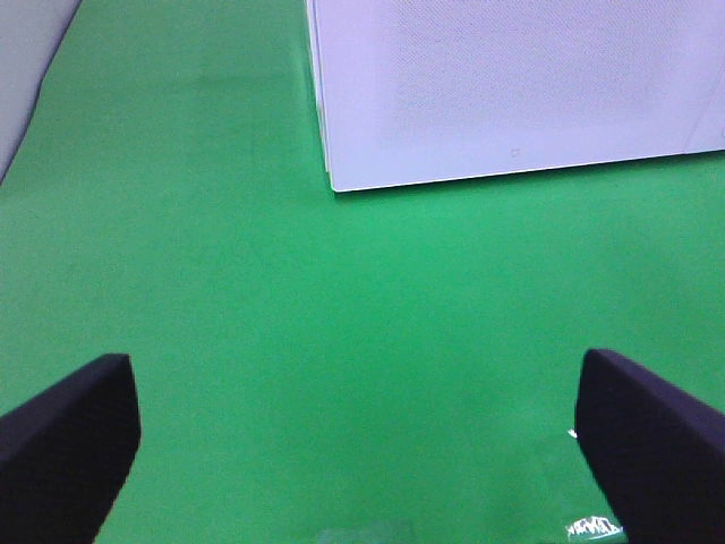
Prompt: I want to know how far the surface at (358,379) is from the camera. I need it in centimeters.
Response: 41.8

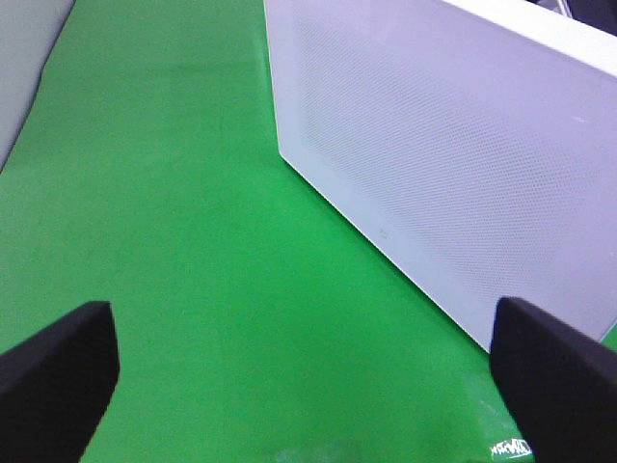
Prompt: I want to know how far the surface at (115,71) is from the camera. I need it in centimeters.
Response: 69.0

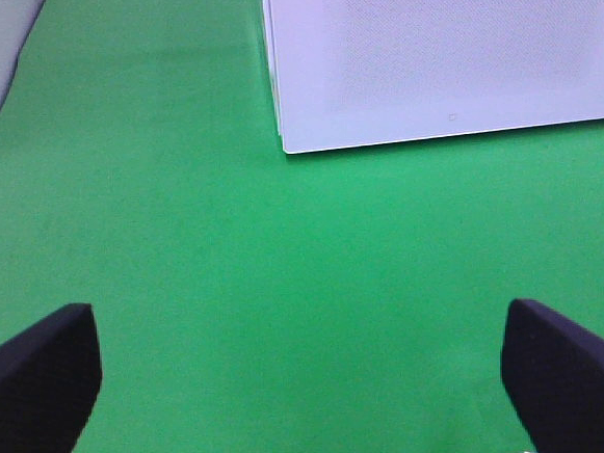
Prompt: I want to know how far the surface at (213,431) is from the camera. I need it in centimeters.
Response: 36.4

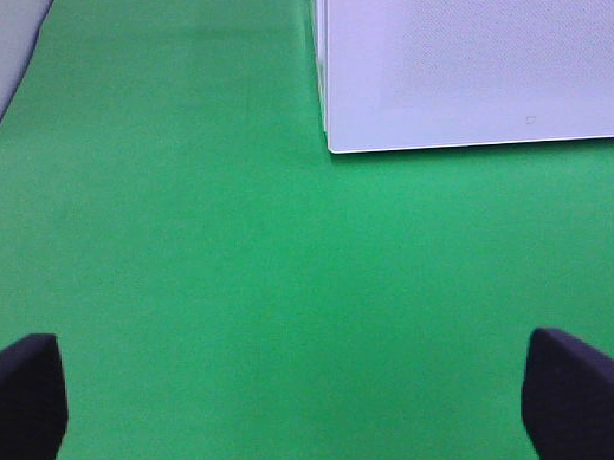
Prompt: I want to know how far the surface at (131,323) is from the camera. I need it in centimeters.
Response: 43.9

